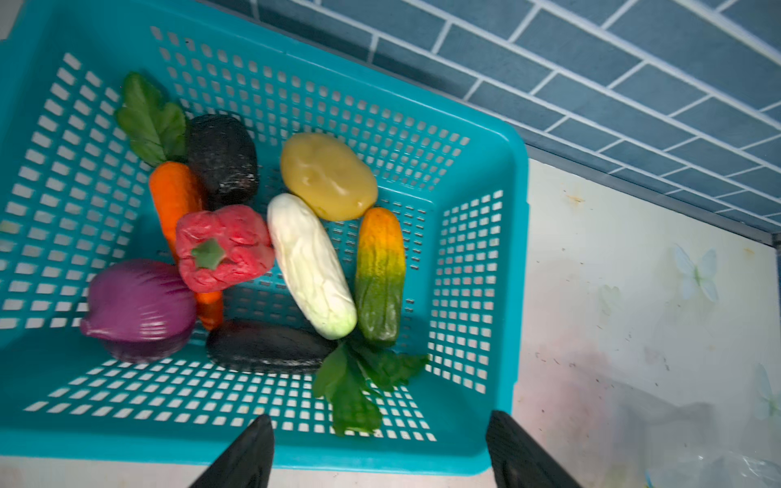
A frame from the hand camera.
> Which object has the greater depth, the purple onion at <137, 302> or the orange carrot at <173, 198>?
the orange carrot
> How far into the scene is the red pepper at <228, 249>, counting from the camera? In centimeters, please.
~20.3 cm
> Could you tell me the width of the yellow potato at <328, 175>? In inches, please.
~2.4 in
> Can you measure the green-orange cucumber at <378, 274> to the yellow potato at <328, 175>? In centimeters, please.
~9.3 cm
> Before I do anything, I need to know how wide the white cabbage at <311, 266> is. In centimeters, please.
~5.2 cm
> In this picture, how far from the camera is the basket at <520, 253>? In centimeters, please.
~22.6 cm
